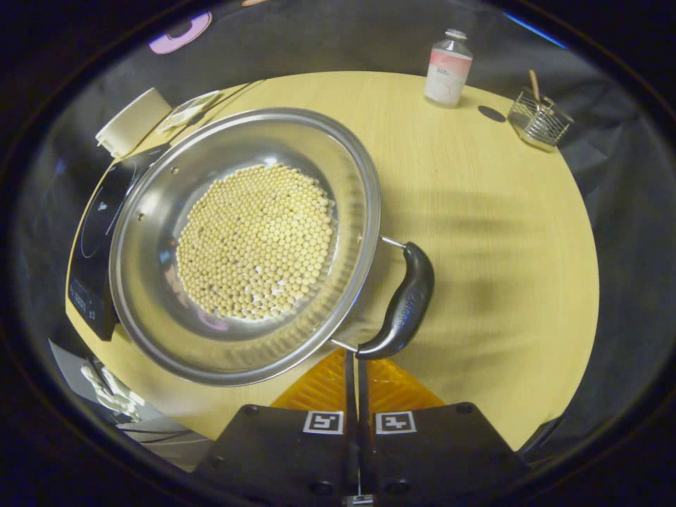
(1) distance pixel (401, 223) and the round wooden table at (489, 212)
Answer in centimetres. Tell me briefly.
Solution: Looks like 11.0 centimetres.
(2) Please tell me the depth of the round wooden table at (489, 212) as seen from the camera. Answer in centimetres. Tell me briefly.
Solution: It's 21.2 centimetres away.
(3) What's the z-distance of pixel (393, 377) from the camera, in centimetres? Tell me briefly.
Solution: The depth is 9.9 centimetres.
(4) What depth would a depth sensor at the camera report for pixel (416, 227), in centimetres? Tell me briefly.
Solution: It's about 21.4 centimetres away.
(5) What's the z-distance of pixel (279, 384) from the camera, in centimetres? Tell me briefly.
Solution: Roughly 17.6 centimetres from the viewpoint.
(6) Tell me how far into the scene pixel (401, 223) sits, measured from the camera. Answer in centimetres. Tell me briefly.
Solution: Looks like 21.7 centimetres.
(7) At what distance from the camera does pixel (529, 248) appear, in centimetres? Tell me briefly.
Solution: Its depth is about 19.1 centimetres.
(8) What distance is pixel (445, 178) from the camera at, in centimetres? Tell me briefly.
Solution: About 23.2 centimetres.
